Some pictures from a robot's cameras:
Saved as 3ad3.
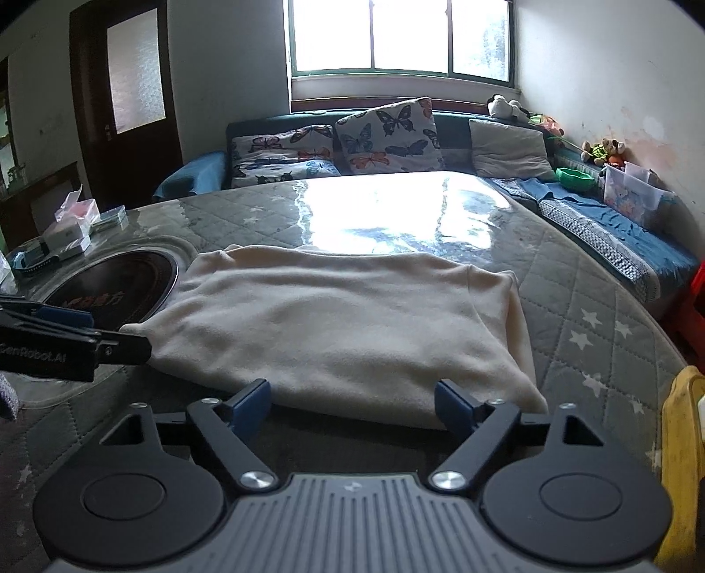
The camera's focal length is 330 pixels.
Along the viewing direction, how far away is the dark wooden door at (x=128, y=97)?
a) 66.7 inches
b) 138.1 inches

a)

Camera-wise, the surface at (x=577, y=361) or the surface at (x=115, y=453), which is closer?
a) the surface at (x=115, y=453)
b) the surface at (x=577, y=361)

a)

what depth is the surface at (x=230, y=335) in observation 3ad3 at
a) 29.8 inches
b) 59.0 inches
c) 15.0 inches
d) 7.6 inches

d)

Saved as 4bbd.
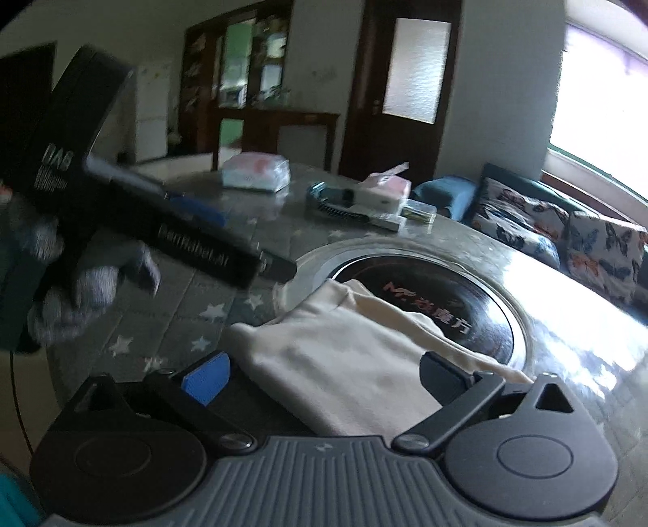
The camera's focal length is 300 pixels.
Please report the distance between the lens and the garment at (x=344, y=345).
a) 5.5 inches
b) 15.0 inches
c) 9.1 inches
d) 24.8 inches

c)

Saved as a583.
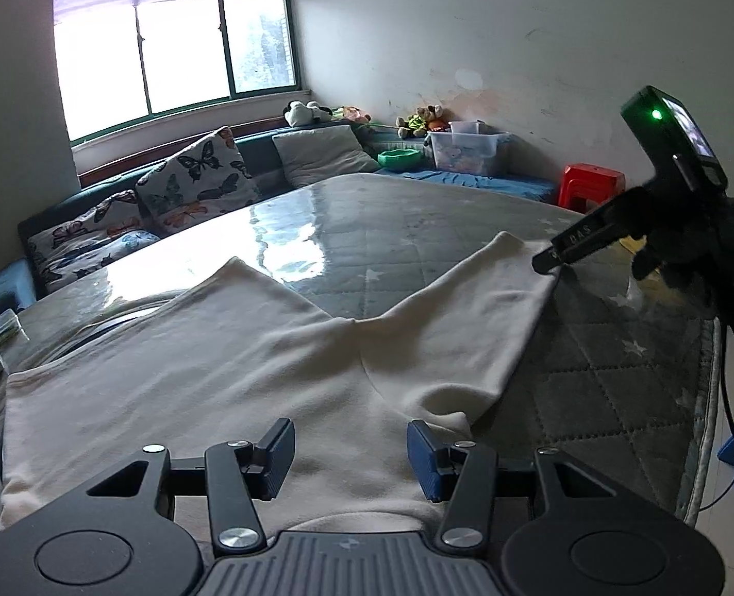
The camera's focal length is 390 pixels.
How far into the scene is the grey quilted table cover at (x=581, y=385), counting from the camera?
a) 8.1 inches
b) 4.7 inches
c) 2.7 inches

a)

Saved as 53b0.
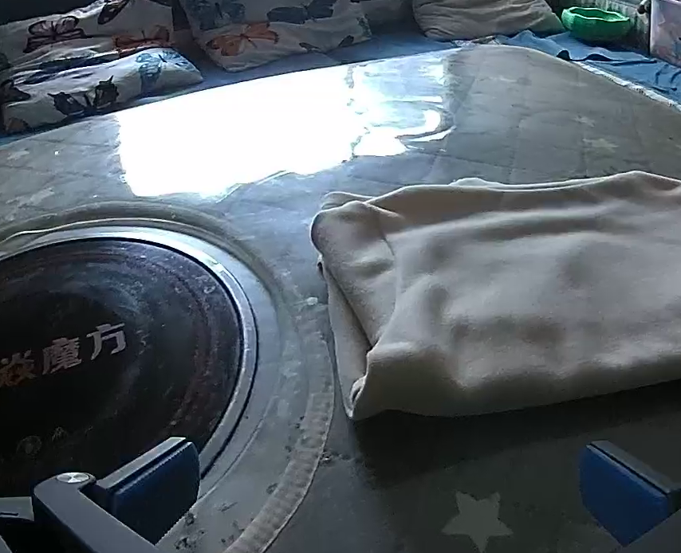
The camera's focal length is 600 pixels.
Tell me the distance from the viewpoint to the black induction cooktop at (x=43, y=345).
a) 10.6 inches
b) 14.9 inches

a)

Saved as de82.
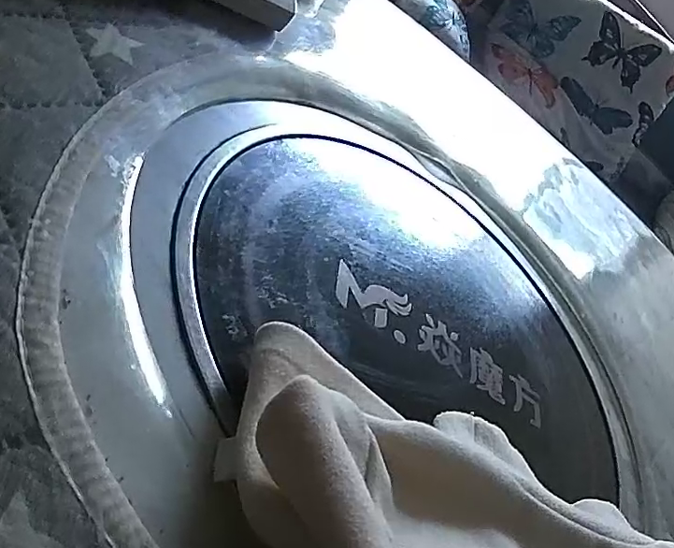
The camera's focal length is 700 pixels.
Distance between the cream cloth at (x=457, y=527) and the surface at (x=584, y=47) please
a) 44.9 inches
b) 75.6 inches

b)

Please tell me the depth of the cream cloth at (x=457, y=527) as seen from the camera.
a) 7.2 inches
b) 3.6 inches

a)

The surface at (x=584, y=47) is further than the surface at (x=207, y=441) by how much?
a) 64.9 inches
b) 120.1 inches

a)

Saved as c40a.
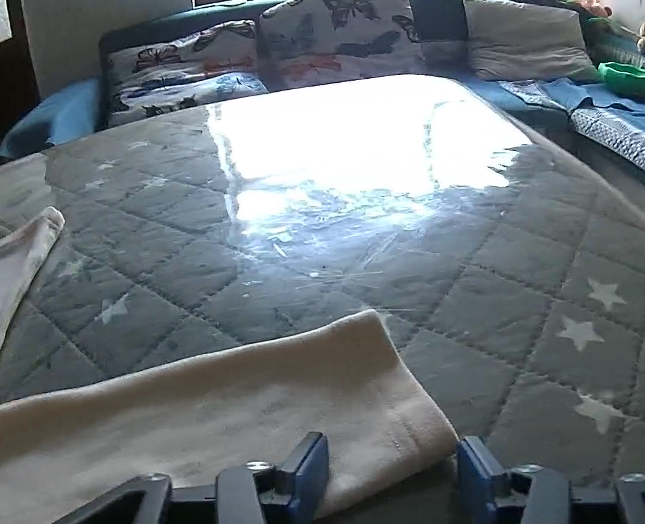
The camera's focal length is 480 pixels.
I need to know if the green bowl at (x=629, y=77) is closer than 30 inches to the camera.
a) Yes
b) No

b)

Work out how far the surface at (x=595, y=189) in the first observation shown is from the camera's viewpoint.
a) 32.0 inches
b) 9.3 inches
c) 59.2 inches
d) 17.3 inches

c)

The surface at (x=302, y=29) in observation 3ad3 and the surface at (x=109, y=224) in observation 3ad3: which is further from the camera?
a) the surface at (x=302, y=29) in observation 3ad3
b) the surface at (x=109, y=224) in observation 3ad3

a)

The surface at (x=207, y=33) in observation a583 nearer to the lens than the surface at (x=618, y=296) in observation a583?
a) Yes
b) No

b)

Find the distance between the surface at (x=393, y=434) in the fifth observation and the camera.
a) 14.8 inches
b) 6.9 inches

b)

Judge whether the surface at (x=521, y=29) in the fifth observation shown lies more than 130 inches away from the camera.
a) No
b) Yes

a)

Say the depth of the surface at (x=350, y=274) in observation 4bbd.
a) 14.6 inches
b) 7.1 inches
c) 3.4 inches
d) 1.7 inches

a)

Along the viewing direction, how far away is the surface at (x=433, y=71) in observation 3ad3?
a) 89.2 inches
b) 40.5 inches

a)

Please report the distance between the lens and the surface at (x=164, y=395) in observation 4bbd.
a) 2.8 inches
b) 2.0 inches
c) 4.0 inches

a)

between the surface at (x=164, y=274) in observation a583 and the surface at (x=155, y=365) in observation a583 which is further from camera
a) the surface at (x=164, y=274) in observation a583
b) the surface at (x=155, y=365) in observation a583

a)

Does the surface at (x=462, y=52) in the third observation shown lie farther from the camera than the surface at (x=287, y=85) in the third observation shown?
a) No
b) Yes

a)

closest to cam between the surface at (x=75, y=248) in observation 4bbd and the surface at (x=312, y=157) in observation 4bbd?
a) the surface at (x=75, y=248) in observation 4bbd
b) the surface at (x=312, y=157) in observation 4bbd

a)

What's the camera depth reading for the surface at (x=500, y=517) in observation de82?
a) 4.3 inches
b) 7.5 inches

b)

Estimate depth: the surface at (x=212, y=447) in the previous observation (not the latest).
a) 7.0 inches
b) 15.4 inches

a)

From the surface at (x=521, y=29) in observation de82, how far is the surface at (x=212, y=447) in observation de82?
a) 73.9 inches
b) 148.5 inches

a)

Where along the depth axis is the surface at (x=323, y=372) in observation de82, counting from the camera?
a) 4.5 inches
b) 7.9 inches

b)

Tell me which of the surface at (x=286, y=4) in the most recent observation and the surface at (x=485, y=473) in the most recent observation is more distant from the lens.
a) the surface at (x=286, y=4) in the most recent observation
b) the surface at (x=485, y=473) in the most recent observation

a)

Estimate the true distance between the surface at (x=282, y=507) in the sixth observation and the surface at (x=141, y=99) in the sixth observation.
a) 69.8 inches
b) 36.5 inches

a)

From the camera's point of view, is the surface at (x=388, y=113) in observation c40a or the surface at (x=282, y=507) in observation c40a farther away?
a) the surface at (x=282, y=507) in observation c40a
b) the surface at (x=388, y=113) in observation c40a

b)

